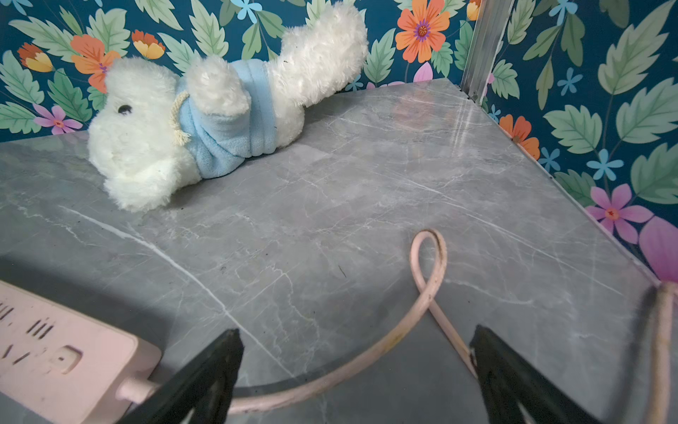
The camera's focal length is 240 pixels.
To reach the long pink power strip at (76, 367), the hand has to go left.
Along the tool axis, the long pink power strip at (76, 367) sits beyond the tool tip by 26 mm.
